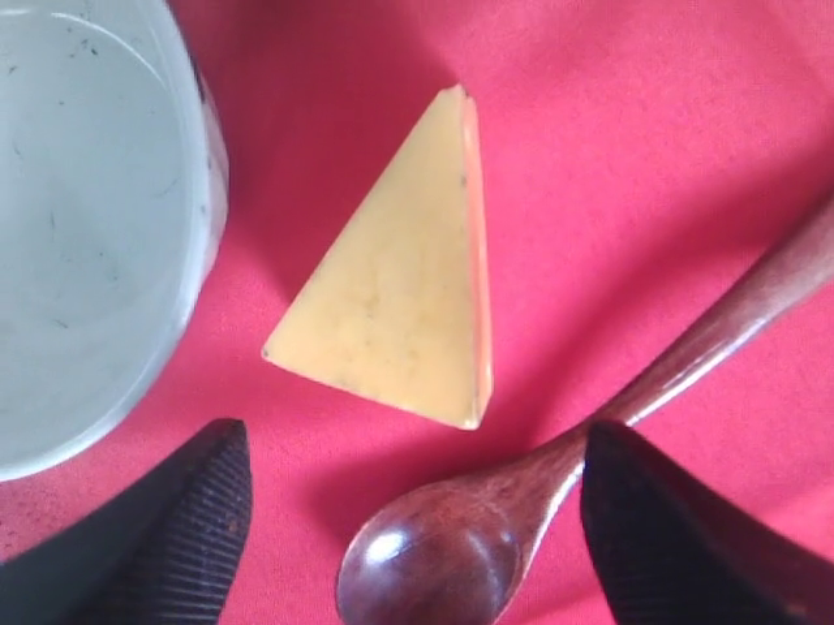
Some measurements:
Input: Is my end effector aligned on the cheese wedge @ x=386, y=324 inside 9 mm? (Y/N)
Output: N
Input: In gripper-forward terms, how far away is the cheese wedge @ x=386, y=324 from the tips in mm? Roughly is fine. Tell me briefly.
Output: That'd be 20 mm.
